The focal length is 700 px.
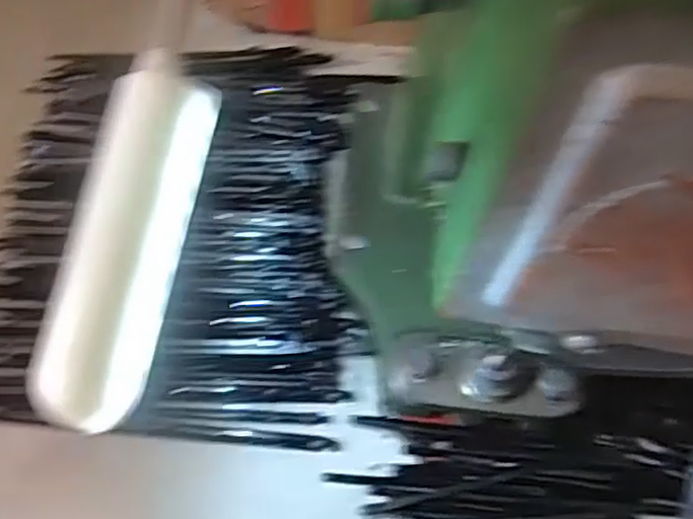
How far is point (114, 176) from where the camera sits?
0.506 feet

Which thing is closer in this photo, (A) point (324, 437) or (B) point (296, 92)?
(A) point (324, 437)

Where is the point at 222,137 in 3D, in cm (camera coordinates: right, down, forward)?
(-8.1, -7.8, 43.7)

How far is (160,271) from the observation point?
0.155m

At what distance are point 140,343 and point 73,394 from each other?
0.059ft

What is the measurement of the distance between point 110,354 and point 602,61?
0.116m

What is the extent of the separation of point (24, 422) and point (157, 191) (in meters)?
0.250

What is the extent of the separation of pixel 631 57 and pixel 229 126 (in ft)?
1.089

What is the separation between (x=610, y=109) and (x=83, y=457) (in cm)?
30.0

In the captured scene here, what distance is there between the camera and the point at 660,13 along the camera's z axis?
0.454ft

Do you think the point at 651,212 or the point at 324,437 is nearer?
the point at 651,212

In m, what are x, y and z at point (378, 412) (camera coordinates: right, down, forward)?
(0.012, 0.076, 0.367)

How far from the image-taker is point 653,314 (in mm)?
217

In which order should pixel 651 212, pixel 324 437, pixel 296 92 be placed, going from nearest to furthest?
pixel 651 212, pixel 324 437, pixel 296 92

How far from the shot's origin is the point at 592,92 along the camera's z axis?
0.152 m

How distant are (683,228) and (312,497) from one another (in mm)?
219

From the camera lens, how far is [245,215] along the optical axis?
0.400m

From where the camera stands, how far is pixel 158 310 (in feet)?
0.504

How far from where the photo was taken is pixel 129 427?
1.154ft

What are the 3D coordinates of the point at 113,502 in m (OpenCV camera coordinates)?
(-0.118, 0.121, 0.338)

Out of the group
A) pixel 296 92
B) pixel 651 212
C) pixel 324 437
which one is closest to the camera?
pixel 651 212

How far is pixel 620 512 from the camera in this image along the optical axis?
0.341 metres
